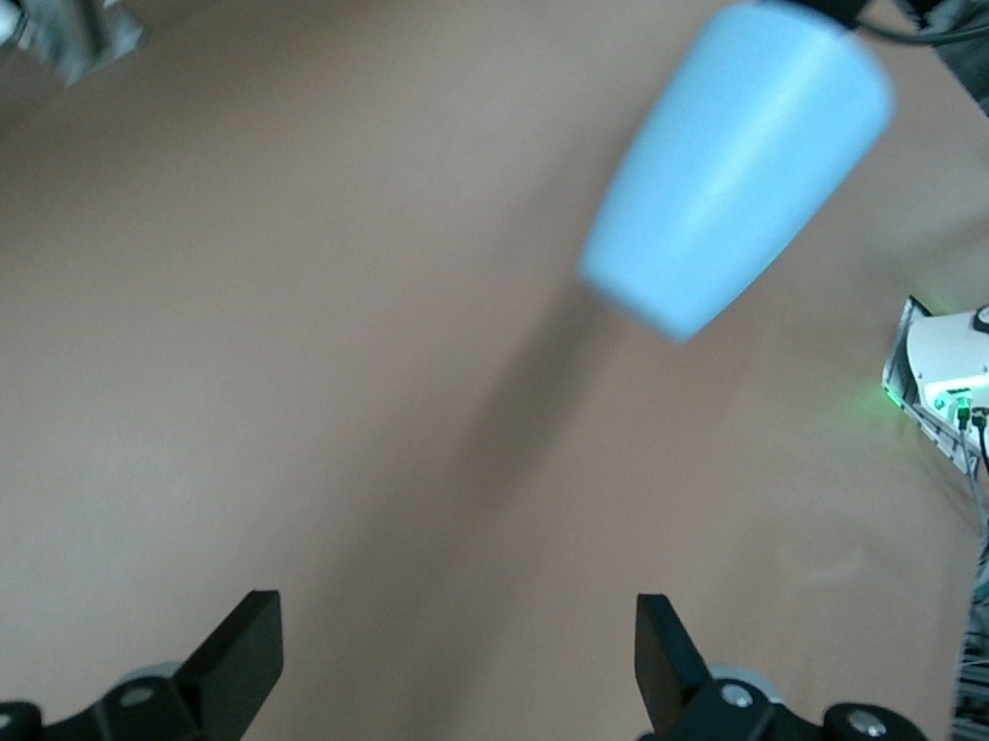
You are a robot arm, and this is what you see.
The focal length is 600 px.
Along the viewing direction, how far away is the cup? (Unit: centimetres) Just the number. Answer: 22.0
